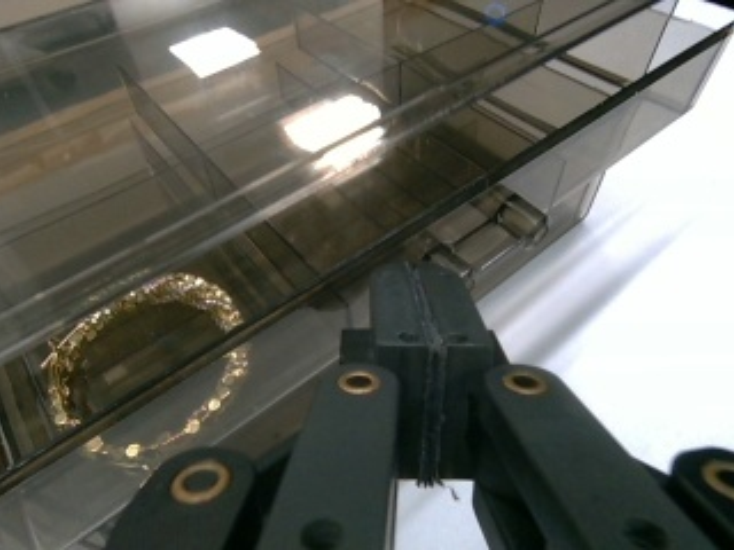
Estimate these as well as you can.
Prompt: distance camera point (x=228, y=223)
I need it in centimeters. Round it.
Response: 10 centimeters

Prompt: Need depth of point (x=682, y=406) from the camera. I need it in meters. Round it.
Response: 0.18 meters

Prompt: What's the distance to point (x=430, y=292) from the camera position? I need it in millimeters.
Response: 98 millimeters

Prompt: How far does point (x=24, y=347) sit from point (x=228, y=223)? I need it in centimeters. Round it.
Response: 4 centimeters

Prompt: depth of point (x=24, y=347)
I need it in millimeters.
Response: 74 millimeters

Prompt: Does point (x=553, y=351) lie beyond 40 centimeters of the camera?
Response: no

